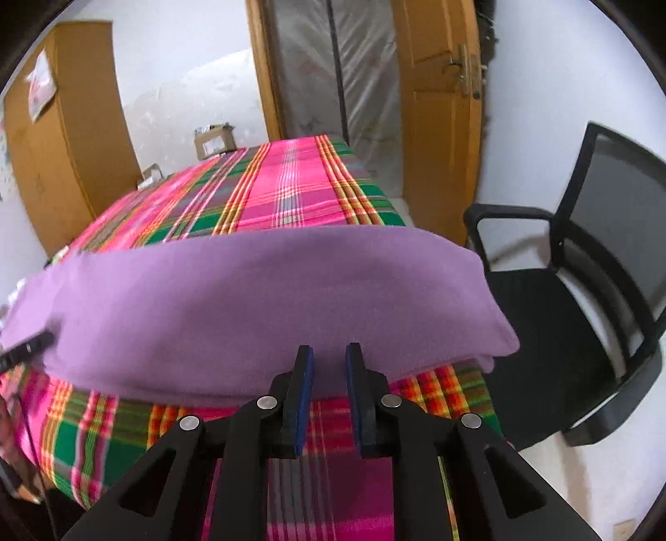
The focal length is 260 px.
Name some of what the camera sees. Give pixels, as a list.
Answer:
- black mesh office chair [583,291]

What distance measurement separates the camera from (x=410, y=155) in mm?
1368

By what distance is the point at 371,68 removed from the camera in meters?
1.197

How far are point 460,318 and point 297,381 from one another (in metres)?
0.093

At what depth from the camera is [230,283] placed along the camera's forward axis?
0.569 feet

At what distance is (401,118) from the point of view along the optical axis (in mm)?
1416

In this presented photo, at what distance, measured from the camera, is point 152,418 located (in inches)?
4.26

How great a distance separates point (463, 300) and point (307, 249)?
0.370ft

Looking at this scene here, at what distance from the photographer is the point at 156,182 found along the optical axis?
1.984 ft

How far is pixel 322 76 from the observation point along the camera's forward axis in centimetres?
123.3

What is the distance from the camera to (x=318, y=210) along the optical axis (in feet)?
0.851

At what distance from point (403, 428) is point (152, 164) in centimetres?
192.4

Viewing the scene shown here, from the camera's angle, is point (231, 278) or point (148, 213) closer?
point (231, 278)

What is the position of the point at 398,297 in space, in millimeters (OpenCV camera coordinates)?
(39, 7, 149)

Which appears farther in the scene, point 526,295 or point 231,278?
point 526,295

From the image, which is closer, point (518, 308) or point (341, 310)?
point (341, 310)

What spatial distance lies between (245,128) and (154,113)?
662mm

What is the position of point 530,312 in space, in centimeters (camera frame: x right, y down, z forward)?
(44.9, 6.0, 45.2)
